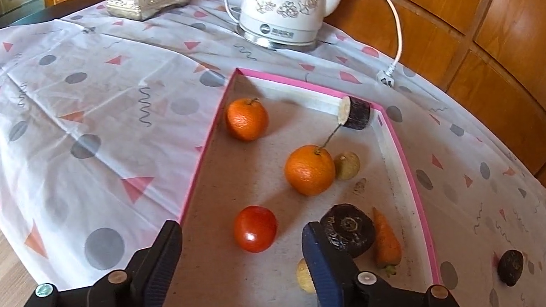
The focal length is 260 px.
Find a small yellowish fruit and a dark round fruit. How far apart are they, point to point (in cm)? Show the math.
Small yellowish fruit: at (347, 165), depth ≈ 21.2 cm
Dark round fruit: at (348, 230), depth ≈ 16.5 cm
Difference in the image plane ≈ 4.7 cm
Depth difference = 21.2 - 16.5 = 4.7 cm
Distance = sqrt(difference in the image plane^2 + depth difference^2) = sqrt(4.7^2 + 4.7^2) = 6.6 cm
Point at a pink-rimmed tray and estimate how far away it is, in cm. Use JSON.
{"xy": [201, 167], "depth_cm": 18.2}
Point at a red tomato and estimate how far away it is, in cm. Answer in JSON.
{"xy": [255, 229], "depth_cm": 15.7}
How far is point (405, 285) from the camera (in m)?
0.160
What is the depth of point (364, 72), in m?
0.414
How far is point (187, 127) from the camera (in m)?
0.247
